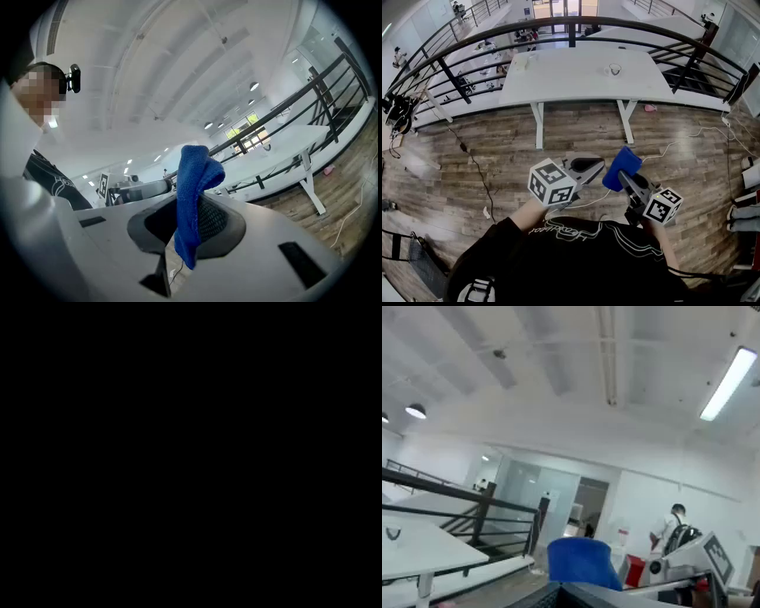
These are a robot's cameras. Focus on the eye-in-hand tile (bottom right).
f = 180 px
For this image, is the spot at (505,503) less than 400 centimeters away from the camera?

Yes.

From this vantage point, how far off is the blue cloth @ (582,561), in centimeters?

Close to 14.3 centimeters.

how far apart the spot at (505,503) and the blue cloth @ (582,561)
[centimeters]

Best guess: 216.6 centimeters.

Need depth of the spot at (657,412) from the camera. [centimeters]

Looks like 353.2 centimeters.

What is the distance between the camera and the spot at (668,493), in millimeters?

It's roughly 2897 millimeters from the lens.

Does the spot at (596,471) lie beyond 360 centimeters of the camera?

Yes.

